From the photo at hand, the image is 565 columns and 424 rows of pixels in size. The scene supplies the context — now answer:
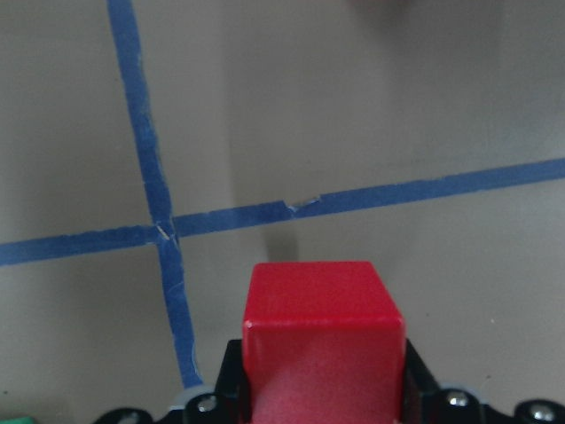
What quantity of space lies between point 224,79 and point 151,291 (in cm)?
9.9

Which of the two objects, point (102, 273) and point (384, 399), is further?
point (102, 273)

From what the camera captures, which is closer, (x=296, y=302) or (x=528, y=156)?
(x=296, y=302)

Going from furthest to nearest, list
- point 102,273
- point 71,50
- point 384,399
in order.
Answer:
point 102,273
point 71,50
point 384,399

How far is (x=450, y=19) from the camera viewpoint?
172 mm

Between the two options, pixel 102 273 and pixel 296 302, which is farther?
pixel 102 273

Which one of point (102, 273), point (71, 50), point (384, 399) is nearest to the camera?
point (384, 399)

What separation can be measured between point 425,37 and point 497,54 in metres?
0.034

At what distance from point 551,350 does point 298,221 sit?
6.14 inches

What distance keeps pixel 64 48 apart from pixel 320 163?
0.112 metres

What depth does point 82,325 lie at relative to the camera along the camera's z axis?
18.9 cm

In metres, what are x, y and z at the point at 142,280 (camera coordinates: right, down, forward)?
(-0.063, 0.031, 0.186)

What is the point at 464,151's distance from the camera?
186 millimetres

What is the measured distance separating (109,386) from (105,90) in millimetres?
137

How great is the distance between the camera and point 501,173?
0.190m

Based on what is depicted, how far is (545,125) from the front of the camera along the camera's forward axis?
187 millimetres

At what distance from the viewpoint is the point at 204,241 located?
0.606 ft

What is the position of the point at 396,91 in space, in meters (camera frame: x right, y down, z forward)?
(0.049, -0.052, 0.177)

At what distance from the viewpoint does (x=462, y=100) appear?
180 mm

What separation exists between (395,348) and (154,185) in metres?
0.115

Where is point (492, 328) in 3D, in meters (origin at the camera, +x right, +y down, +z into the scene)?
(0.108, 0.060, 0.210)

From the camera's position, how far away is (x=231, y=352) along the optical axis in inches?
5.67

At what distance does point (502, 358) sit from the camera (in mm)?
215
